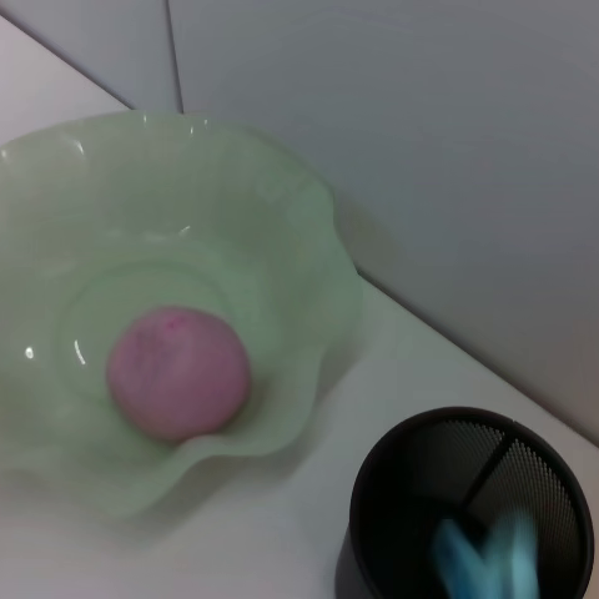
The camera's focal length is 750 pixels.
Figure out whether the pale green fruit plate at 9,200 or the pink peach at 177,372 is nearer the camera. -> The pink peach sits closer.
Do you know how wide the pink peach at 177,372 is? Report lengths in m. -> That'd be about 0.066m.
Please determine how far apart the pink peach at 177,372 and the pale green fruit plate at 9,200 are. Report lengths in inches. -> 5.5in
